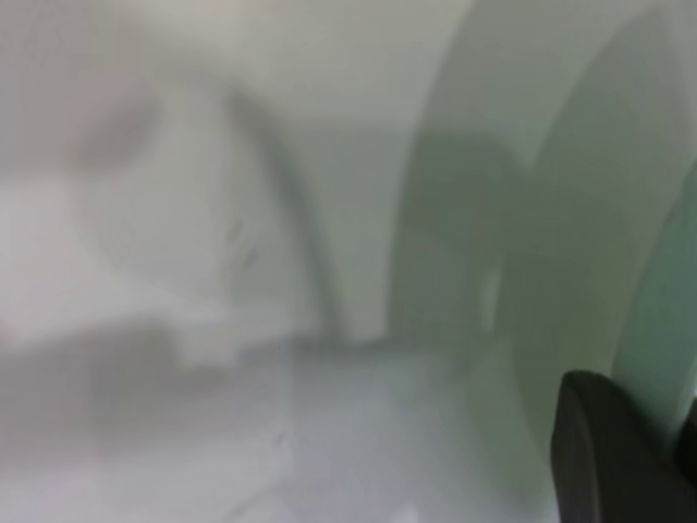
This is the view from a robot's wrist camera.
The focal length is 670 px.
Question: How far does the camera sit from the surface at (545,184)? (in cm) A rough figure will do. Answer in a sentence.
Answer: The distance from the camera to the surface at (545,184) is 18 cm.

